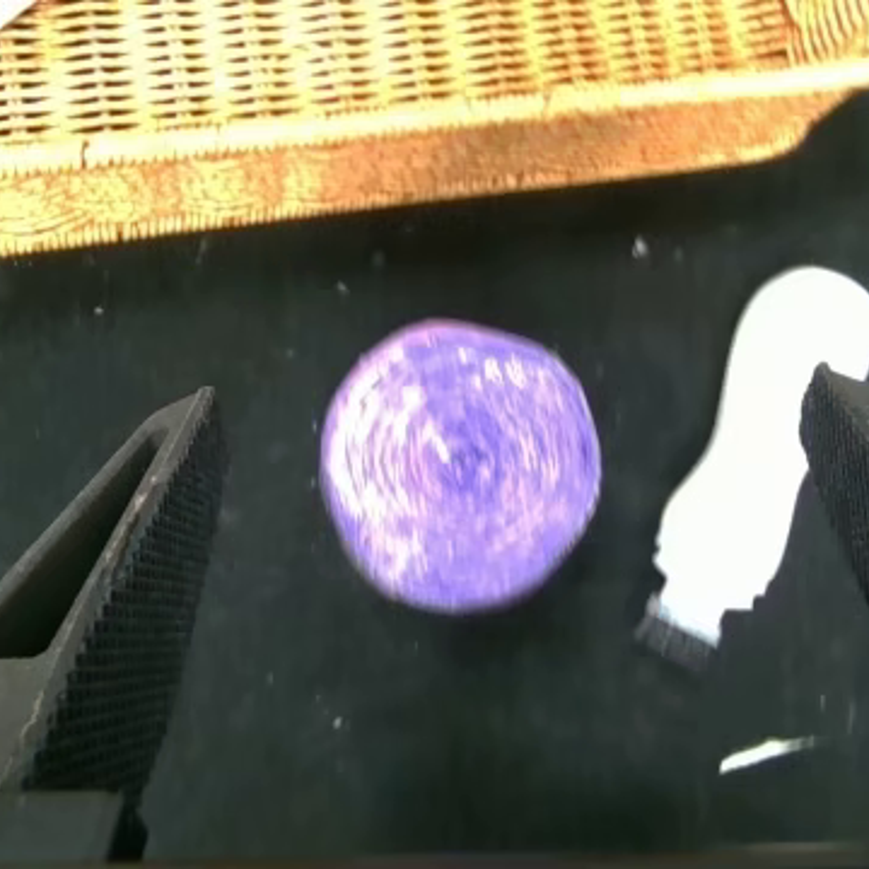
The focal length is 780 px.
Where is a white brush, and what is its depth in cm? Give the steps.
Location: (812, 315)
Opposite edges: (671, 655), (835, 273)
Span in pixels = sqrt((835 - 671)**2 + (655 - 273)**2) = 416 px
True span ~ 14.9 cm
Depth = focal length * true span / span in pixels = 780 * 14.9 / 416 = 27.9 cm
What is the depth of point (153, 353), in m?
0.27
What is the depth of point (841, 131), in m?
0.32
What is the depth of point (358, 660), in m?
0.27
